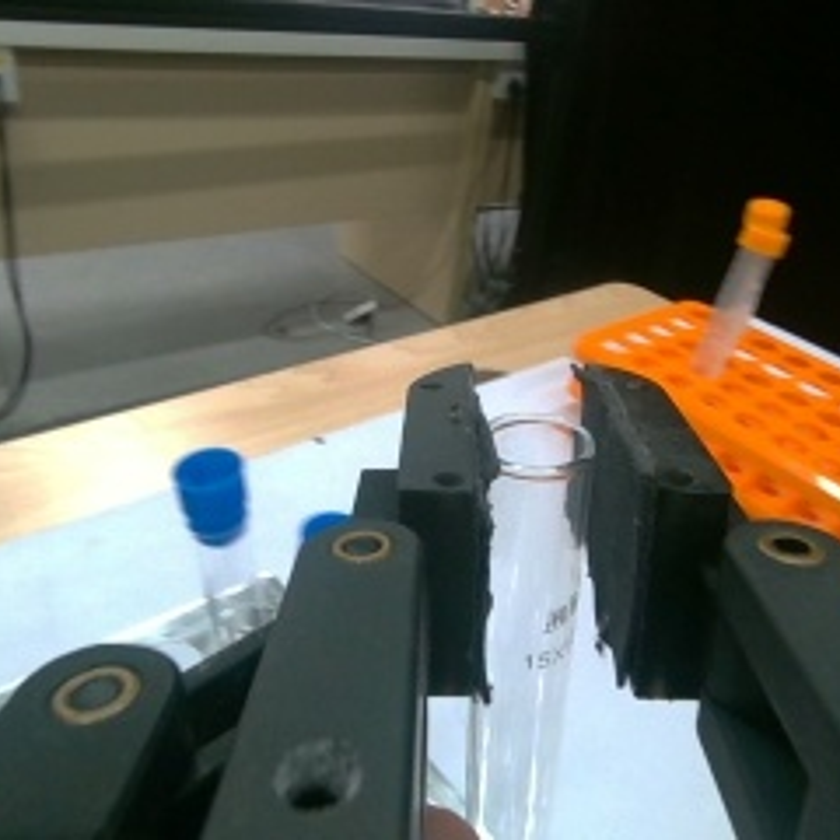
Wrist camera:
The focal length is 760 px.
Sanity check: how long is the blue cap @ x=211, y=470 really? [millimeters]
22 mm.
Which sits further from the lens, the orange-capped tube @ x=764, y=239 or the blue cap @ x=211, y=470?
The orange-capped tube.
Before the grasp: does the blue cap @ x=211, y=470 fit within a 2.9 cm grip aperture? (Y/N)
Y.
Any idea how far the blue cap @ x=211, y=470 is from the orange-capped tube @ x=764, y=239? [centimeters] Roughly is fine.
31 cm.
